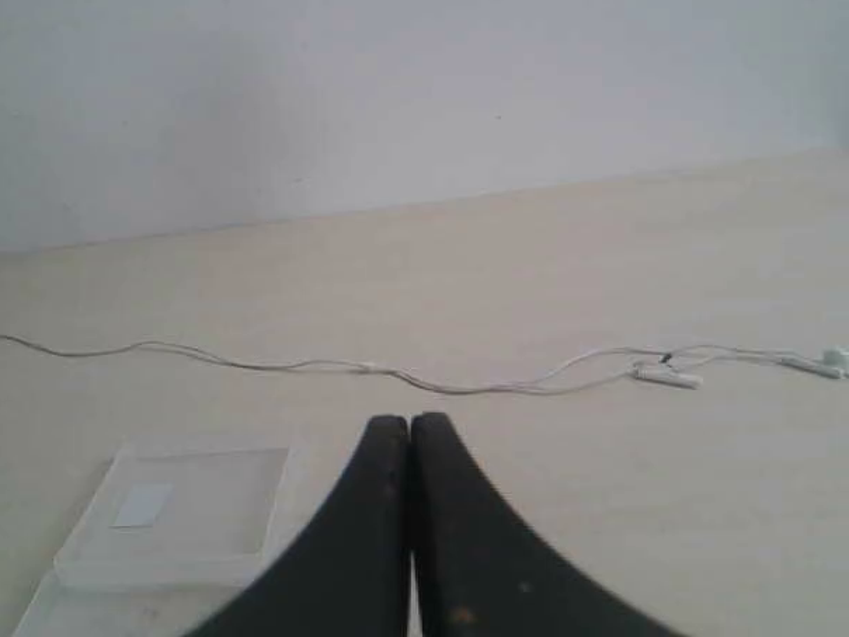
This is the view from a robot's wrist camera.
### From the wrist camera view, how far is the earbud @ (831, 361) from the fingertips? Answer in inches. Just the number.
15.9

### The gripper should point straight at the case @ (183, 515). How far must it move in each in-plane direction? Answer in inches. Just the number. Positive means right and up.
-4.7, -7.4

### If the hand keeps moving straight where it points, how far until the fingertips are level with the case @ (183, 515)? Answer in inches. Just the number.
8.5

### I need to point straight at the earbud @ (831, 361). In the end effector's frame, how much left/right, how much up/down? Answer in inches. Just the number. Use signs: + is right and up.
10.5, -4.9

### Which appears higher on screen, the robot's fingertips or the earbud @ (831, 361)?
the earbud @ (831, 361)

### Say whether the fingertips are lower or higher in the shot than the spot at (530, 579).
higher

